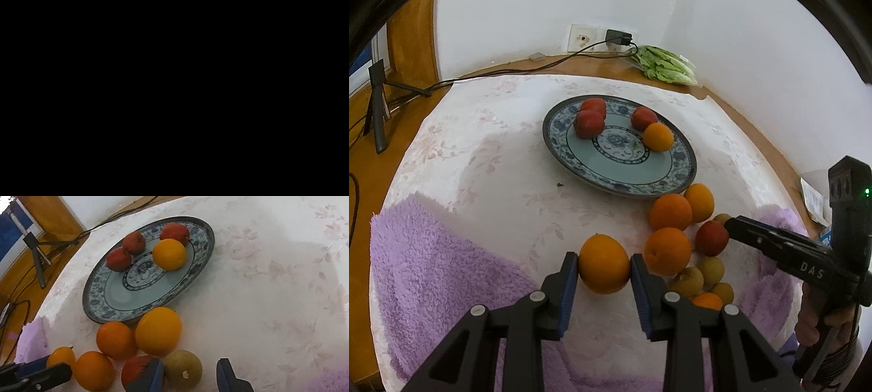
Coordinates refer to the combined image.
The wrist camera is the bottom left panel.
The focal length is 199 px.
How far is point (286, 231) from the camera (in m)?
0.19
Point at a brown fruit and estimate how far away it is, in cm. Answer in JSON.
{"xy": [183, 366], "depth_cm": 12.3}
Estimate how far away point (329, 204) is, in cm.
18.6
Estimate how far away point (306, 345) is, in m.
0.12
